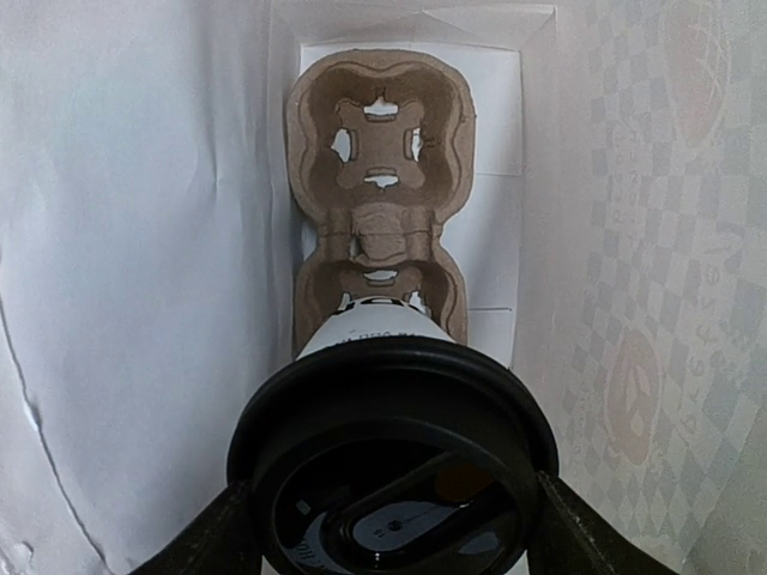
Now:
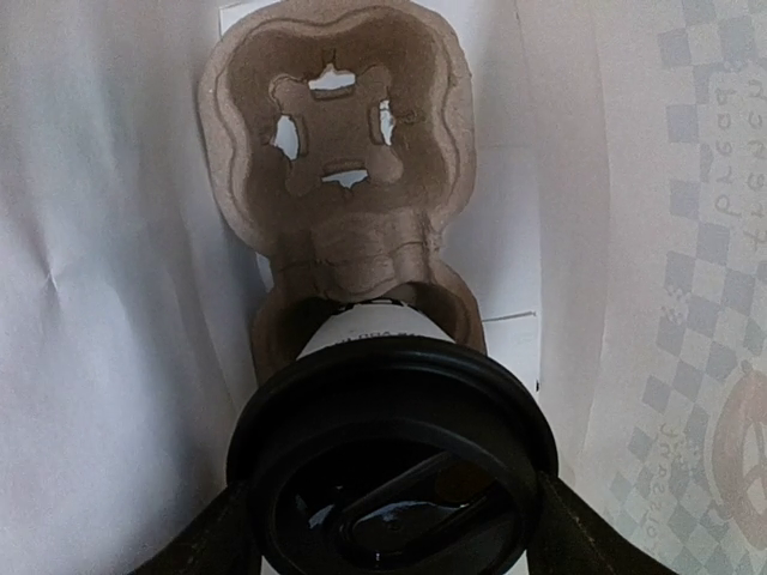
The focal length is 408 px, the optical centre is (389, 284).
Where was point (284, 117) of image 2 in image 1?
[343, 130]
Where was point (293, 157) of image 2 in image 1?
[345, 160]
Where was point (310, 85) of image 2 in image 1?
[365, 110]
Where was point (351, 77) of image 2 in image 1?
[395, 108]
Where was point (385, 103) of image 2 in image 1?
[417, 130]
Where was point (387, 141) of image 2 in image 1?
[415, 158]
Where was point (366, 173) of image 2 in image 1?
[397, 179]
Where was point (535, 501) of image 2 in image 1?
on the gripper
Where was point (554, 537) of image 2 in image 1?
on the gripper
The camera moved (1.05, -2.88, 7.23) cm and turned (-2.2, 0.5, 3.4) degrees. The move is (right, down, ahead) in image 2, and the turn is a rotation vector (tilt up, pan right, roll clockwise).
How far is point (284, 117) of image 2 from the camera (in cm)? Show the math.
In image 1: (343, 130)
Lens distortion: too large to triangulate
Depth by eye ≈ 16.2 cm
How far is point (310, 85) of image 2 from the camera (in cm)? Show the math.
In image 1: (365, 110)
Lens distortion: too large to triangulate
Depth by eye ≈ 15.8 cm
